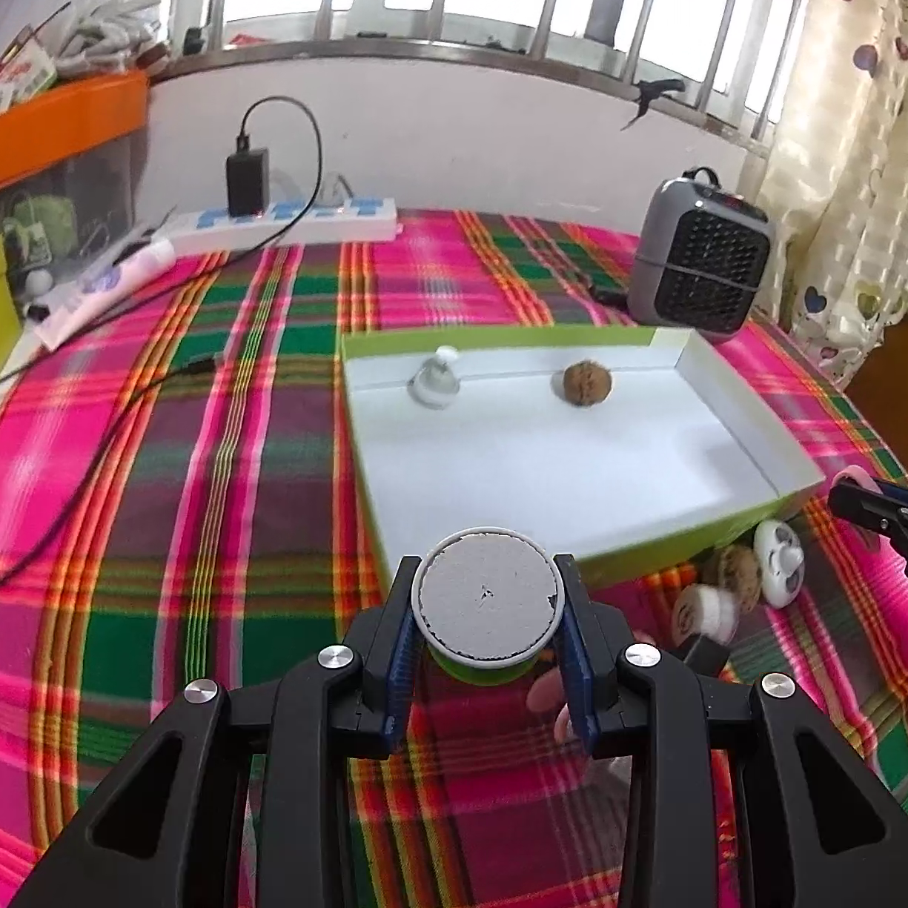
1. check: width of the round jar < 8cm?
yep
2. How far is the round jar from me, looking through this camera?
about 9.6cm
3. would the walnut be more than 5.7cm across
nope
4. Along the viewing direction, how far away is the walnut?
about 25.1cm
5. How far from the box seen at (560, 468) is the round jar seen at (484, 604)?
about 14.0cm
